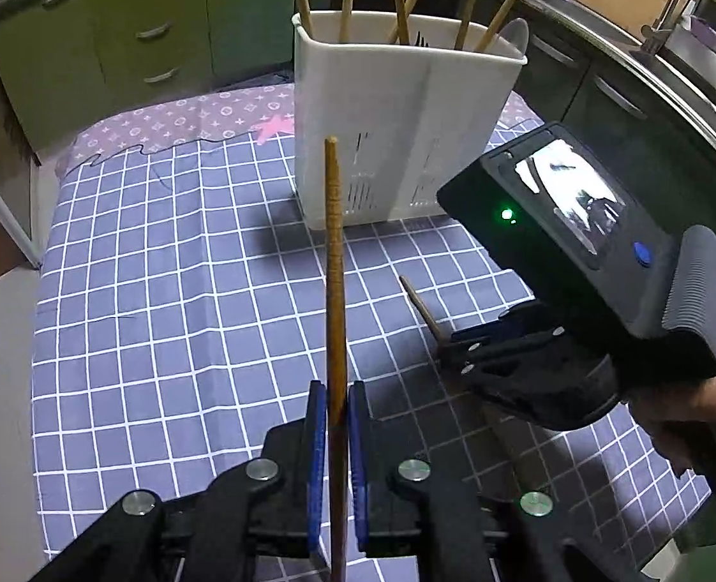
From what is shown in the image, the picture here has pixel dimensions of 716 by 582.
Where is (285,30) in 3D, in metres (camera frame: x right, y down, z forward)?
(-0.316, -1.209, 1.511)

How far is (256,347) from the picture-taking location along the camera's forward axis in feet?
0.820

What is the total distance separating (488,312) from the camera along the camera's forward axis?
290 millimetres

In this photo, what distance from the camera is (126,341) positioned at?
0.237 m

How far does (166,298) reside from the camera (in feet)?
0.849

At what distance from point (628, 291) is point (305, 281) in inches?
8.49

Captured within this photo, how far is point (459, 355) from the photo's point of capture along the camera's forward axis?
225 millimetres

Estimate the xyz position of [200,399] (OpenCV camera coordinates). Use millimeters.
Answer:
(-99, 68, 226)

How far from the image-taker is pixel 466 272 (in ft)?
1.005

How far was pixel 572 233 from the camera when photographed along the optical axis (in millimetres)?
118

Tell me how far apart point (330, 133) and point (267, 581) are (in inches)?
10.51

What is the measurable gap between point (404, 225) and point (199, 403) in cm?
21.1

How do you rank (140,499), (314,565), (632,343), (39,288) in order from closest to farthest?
(140,499), (632,343), (314,565), (39,288)

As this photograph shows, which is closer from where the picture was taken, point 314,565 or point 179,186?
point 314,565

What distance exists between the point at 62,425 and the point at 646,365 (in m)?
0.313

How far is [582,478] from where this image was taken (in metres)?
0.228

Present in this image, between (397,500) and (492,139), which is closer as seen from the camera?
(397,500)

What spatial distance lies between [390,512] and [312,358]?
18.7 cm

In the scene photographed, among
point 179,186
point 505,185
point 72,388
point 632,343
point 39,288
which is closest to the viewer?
point 632,343

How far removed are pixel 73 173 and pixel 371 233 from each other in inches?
12.19

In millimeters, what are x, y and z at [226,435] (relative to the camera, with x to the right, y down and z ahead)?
(-79, 88, 217)

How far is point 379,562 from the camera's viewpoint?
18.9 centimetres

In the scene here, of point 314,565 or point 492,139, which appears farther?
point 492,139
